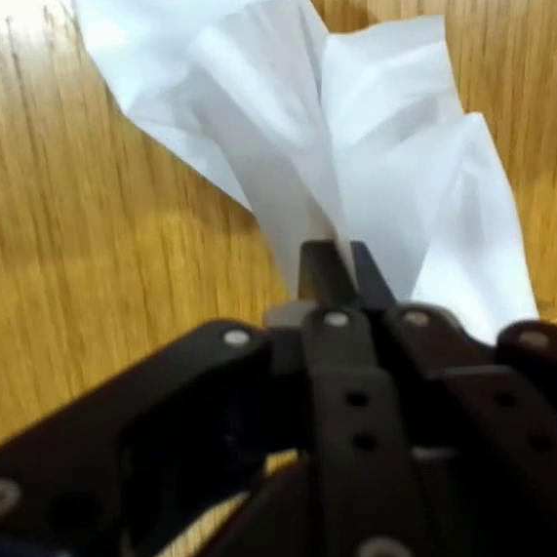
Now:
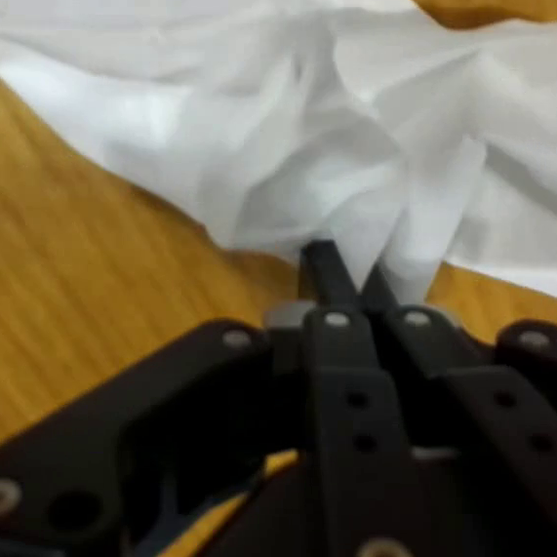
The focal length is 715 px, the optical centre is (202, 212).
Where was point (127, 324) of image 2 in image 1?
[17, 376]
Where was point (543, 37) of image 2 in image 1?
hidden
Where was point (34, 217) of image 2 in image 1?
out of view
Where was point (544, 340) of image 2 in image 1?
on the gripper
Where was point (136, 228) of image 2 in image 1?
[49, 314]
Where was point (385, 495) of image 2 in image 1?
on the gripper
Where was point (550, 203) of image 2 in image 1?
hidden
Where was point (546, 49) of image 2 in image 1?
hidden
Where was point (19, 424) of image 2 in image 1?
out of view
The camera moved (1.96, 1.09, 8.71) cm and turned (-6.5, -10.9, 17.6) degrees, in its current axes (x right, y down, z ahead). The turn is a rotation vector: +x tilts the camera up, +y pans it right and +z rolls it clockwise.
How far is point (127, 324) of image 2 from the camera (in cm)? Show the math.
Match in image 1: (17, 376)
Lens distortion: small
With the camera's turn undone = (17, 376) rotated by (6.5, 10.9, -17.6) degrees = (200, 316)
Shift in x = 200 - 127 = 73 px
Pixels from centre = 200 - 202 = -2 px
Depth = (focal length × move right - pixels from centre × move ahead) / shift = (715 × 1.96 - (-2) × 8.71) / 73 = (1401.4 - (-17.42)) / 73 = 1418.82 / 73 = 19.4 cm
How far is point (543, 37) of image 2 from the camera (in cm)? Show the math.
Match in image 1: hidden, so can't triangulate
Depth by eye ≈ 15.0 cm
